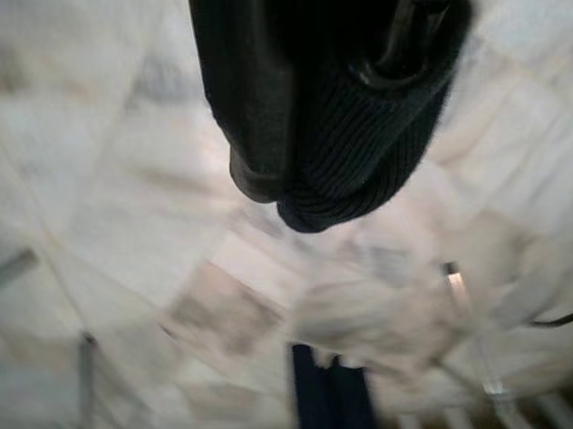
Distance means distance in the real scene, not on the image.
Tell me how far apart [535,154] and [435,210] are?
257 mm

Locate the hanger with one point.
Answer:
(403,44)

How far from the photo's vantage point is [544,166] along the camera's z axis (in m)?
0.864

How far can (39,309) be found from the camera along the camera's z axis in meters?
0.936

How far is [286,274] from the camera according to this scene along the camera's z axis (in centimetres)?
94.9

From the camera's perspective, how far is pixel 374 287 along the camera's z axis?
1.002 metres

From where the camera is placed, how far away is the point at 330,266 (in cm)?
94.6

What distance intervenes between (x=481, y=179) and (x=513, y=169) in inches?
3.04

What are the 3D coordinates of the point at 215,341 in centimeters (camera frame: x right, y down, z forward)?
(-21.0, 37.5, 106.5)

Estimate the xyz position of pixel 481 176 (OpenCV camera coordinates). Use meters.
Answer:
(0.461, -0.091, 0.857)

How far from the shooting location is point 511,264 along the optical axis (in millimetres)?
1006

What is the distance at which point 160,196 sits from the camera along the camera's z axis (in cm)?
82.4

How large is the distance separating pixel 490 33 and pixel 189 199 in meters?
0.710

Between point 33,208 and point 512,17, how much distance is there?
1.078 metres

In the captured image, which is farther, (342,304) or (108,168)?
(342,304)

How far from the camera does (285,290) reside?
3.213 feet
